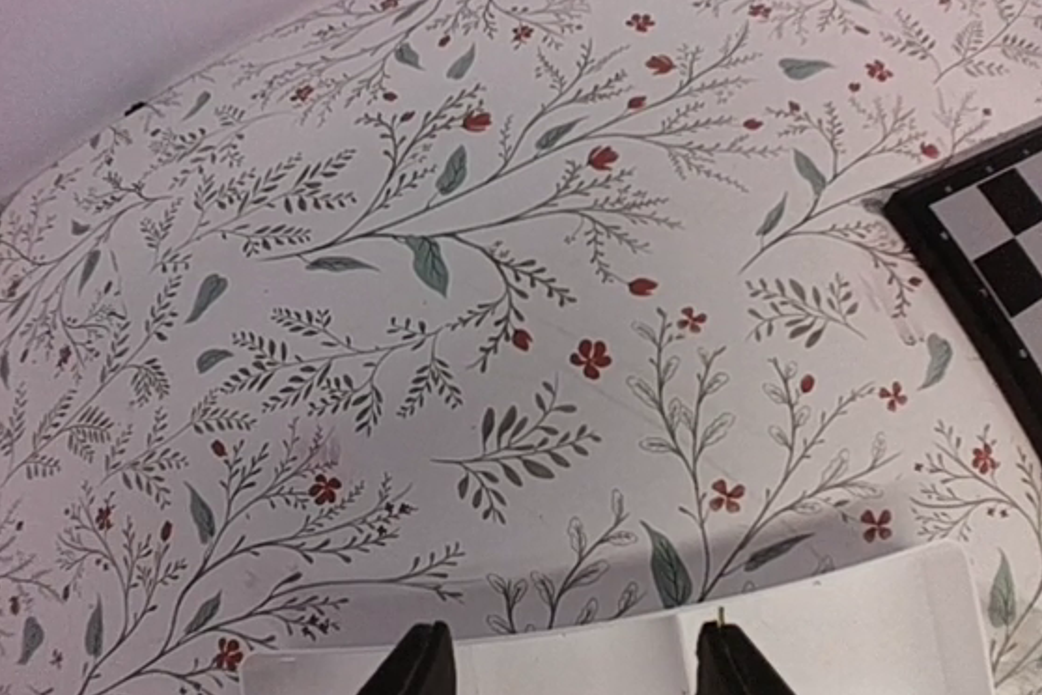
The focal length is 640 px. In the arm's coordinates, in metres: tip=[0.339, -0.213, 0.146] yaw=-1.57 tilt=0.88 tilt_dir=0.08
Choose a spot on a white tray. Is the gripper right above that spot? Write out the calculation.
White tray: at (880, 639)
Where the gripper would land: (612, 626)
Error right in the picture ≈ 0.103 m
Error up in the picture ≈ -0.014 m
Picture right, in the arm's axes = (cos(yaw), sin(yaw)) = (cos(-1.57), sin(-1.57)) = (0.001, -1.000)
Picture up, in the arm's axes = (-sin(yaw), cos(yaw)) = (1.000, 0.001)
Move = error right · picture right + error up · picture up = 0.103 · (0.001, -1.000) + (-0.014) · (1.000, 0.001) = (-0.014, -0.103) m
New position = tip + move = (0.339, -0.213) + (-0.014, -0.103) = (0.325, -0.316) m
Distance to move = √((-0.014)² + (-0.103)²) = 0.104 m
Lined up (within 0.02 m)? 0.104 ≥ 0.02, so no
